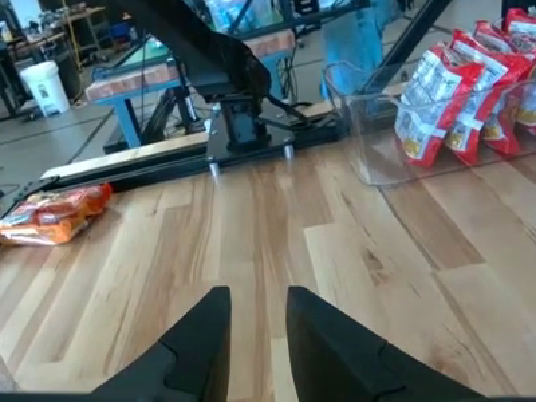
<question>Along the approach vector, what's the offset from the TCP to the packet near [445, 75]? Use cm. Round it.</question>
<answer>~36 centimeters.</answer>
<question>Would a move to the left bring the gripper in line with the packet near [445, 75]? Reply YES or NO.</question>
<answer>NO.</answer>
